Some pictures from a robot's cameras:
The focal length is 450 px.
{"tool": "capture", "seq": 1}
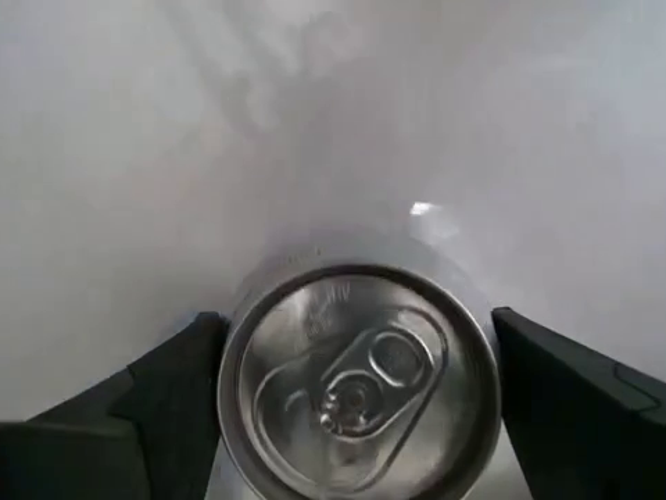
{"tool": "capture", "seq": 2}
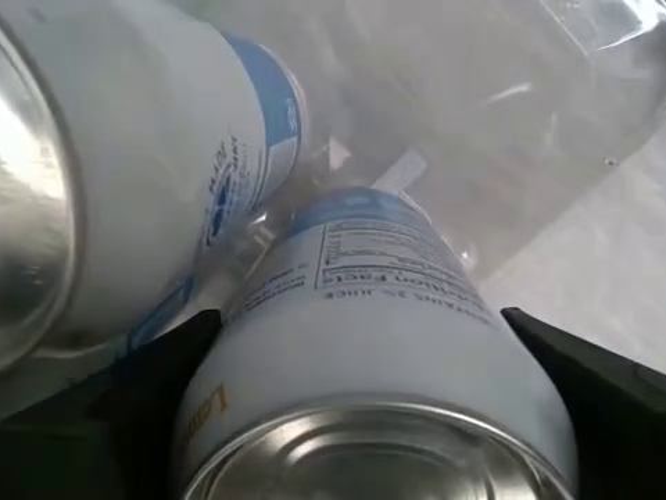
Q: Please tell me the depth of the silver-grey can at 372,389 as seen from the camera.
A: ~56 millimeters.
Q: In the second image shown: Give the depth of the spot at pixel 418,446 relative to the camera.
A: ~62 millimeters.
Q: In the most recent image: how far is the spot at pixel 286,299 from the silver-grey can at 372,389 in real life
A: ~23 millimeters.
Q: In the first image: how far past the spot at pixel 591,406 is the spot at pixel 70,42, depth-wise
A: ~115 millimeters.
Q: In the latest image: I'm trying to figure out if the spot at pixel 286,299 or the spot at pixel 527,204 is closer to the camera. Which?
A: The spot at pixel 286,299.
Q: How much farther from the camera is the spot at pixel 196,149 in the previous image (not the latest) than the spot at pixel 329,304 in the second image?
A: 127 millimeters.
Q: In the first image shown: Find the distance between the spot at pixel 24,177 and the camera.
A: ~204 millimeters.
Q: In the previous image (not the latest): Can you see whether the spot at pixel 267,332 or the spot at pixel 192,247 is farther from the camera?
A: The spot at pixel 192,247.
